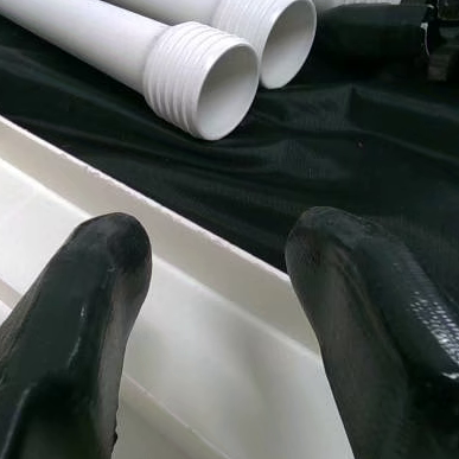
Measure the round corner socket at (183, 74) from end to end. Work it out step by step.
True size ≈ 5.4 cm
Opposite edges: (146, 60), (253, 100)
Size in pixels = √((253 - 146)² + (100 - 60)²) = 114 px
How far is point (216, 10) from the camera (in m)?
0.24
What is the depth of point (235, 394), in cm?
13.3
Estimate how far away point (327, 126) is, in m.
0.23
